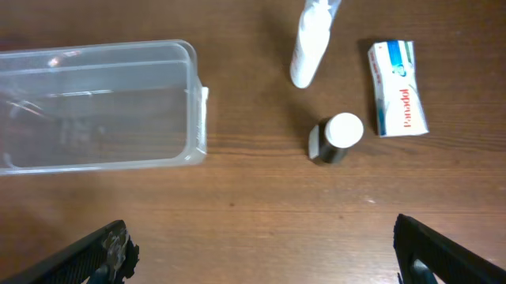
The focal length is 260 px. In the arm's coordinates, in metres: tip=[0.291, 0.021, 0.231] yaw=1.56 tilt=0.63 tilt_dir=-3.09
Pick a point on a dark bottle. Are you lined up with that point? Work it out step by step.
Dark bottle: at (336, 133)
Spot straight below the gripper: (258, 205)
Offset right in the picture ≈ 0.071 m
Offset up in the picture ≈ 0.070 m
Picture right, in the arm's axes = (cos(yaw), sin(yaw)) = (cos(1.56), sin(1.56)) = (0.011, 1.000)
Picture up, in the arm's axes = (-sin(yaw), cos(yaw)) = (-1.000, 0.011)
Move = offset right × picture right + offset up × picture up = 0.071 × (0.011, 1.000) + 0.070 × (-1.000, 0.011) = (-0.069, 0.072) m
New position = tip + move = (0.291, 0.021) + (-0.069, 0.072) = (0.222, 0.093) m
Length of the move = √((-0.069)² + 0.072²) = 0.100 m
Lined up (within 0.02 m)? 0.100 ≥ 0.02, so no
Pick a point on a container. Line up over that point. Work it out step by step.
Container: at (103, 102)
Spot straight below the gripper: (258, 205)
Offset right in the picture ≈ -0.226 m
Offset up in the picture ≈ 0.142 m
Picture right, in the arm's axes = (cos(yaw), sin(yaw)) = (cos(1.56), sin(1.56)) = (0.011, 1.000)
Picture up, in the arm's axes = (-sin(yaw), cos(yaw)) = (-1.000, 0.011)
Move = offset right × picture right + offset up × picture up = -0.226 × (0.011, 1.000) + 0.142 × (-1.000, 0.011) = (-0.144, -0.224) m
New position = tip + move = (0.291, 0.021) + (-0.144, -0.224) = (0.147, -0.203) m
Length of the move = √((-0.144)² + (-0.224)²) = 0.266 m
Lined up to begin with (within 0.02 m)? 0.266 ≥ 0.02, so no
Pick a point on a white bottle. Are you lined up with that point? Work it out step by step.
White bottle: at (315, 23)
Spot straight below the gripper: (258, 205)
Offset right in the picture ≈ 0.054 m
Offset up in the picture ≈ 0.177 m
Picture right, in the arm's axes = (cos(yaw), sin(yaw)) = (cos(1.56), sin(1.56)) = (0.011, 1.000)
Picture up, in the arm's axes = (-sin(yaw), cos(yaw)) = (-1.000, 0.011)
Move = offset right × picture right + offset up × picture up = 0.054 × (0.011, 1.000) + 0.177 × (-1.000, 0.011) = (-0.176, 0.056) m
New position = tip + move = (0.291, 0.021) + (-0.176, 0.056) = (0.115, 0.077) m
Length of the move = √((-0.176)² + 0.056²) = 0.185 m
Lined up (within 0.02 m)? 0.185 ≥ 0.02, so no
